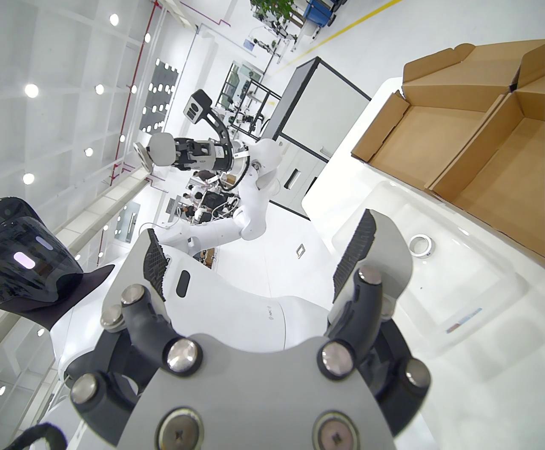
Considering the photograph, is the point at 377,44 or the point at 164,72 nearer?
the point at 377,44

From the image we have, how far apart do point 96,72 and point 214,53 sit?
8.905ft

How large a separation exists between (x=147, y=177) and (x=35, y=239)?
6266mm

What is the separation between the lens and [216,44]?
489.9 centimetres

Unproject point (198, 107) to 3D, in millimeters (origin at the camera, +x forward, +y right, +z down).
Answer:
(393, -121, -220)

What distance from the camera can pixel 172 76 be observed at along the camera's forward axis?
5.021 metres

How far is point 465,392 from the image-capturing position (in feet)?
0.871

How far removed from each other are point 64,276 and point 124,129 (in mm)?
6171

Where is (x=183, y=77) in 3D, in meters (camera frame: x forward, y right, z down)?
(5.082, -1.949, -3.631)

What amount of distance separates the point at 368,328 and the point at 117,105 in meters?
6.233

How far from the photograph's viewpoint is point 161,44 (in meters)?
4.737

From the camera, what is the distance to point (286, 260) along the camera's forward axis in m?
2.854

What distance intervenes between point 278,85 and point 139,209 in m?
4.946

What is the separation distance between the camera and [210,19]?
4667 mm

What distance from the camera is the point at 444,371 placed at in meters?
0.301

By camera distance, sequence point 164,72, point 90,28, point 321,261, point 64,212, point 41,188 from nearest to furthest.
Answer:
point 321,261, point 90,28, point 41,188, point 64,212, point 164,72

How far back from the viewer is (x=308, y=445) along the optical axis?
0.045 meters

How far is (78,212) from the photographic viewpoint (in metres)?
4.802

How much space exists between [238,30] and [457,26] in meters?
5.188

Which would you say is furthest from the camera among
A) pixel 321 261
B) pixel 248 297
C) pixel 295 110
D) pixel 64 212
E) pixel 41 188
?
pixel 64 212

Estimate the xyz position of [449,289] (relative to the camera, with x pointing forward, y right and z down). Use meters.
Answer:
(0.339, 0.340, 0.124)

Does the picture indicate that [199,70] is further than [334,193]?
Yes

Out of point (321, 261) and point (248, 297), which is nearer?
point (248, 297)
